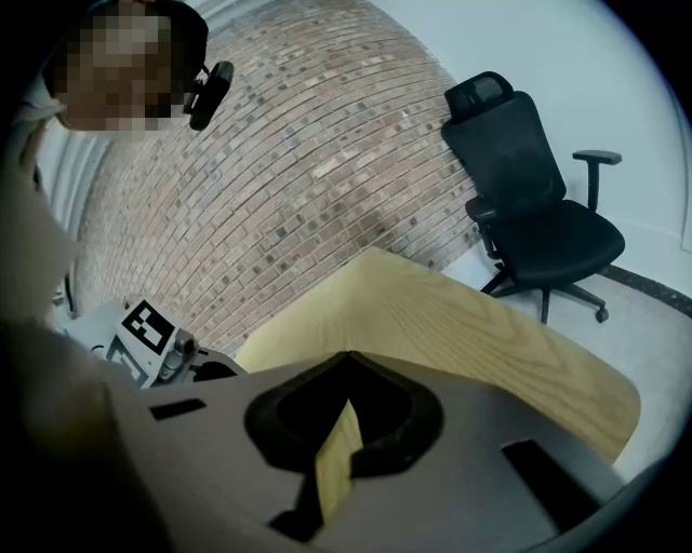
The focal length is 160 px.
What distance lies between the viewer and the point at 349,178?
0.65 metres

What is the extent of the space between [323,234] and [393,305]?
55.5 cm

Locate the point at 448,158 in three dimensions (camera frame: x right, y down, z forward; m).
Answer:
(0.515, -0.583, 0.654)

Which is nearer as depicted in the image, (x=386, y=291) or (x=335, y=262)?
(x=386, y=291)

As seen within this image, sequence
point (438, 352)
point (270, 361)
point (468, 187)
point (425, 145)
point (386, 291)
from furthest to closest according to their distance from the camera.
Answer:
point (468, 187) > point (425, 145) > point (270, 361) > point (386, 291) > point (438, 352)

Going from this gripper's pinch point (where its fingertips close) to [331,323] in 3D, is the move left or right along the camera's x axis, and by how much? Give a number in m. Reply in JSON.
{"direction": "left", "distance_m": 0.022}

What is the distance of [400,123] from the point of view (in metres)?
0.59

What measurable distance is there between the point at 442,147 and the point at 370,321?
3.052 feet

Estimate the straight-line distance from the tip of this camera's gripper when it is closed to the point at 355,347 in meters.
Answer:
0.10

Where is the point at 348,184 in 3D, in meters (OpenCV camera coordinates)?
(0.006, -0.382, 0.657)

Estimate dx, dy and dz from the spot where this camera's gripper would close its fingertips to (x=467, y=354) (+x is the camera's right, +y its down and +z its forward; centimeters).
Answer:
(10.5, 1.5, 0.0)

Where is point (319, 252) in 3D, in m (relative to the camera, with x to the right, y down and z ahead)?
(-0.127, -0.090, 0.730)

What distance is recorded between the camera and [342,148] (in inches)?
23.91

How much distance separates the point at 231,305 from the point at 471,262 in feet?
4.45

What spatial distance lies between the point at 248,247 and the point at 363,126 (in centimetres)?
76.4

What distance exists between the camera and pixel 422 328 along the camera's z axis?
160 millimetres

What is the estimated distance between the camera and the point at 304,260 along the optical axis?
732 millimetres

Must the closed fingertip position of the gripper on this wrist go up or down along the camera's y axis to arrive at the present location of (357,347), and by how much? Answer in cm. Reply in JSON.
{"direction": "down", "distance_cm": 4.4}

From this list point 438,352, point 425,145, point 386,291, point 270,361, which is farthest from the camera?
point 425,145

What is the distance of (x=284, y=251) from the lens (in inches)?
27.90

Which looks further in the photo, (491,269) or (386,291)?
(491,269)

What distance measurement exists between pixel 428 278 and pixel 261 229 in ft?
2.30

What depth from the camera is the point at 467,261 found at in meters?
0.81

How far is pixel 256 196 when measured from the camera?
2.043ft

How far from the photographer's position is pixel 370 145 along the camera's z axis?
2.013ft

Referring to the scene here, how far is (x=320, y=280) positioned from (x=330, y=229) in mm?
243

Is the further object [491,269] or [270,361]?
[491,269]
